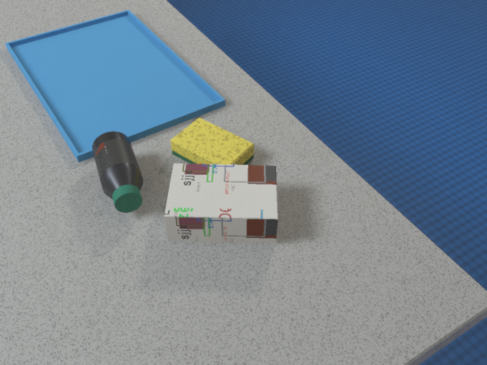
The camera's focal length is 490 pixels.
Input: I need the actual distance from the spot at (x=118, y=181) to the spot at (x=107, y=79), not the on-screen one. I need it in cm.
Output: Approximately 25.9 cm.
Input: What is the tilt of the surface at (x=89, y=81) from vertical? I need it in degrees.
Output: Approximately 90°.
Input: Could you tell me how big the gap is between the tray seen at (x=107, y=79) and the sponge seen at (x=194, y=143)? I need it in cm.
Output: Approximately 2.9 cm.
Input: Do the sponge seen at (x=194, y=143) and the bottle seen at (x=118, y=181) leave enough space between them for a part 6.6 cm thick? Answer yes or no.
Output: No.
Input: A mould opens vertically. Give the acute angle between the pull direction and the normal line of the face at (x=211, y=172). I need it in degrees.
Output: Approximately 0°.
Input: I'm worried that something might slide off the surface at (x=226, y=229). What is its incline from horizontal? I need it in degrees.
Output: Approximately 90°.
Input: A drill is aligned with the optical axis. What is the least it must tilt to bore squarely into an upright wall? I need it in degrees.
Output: Approximately 45°.
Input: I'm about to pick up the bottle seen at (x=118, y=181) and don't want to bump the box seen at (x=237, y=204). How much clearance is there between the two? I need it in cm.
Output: Approximately 3.1 cm.
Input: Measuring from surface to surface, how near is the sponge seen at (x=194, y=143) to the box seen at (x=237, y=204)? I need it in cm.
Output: Approximately 1.0 cm.
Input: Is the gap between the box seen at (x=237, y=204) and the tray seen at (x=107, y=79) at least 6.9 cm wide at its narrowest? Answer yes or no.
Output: Yes.
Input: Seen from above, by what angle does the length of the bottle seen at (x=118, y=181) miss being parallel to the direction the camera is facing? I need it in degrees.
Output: Approximately 22°.
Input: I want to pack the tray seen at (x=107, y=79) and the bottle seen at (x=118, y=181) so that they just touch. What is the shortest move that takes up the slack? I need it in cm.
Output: Approximately 1.6 cm.
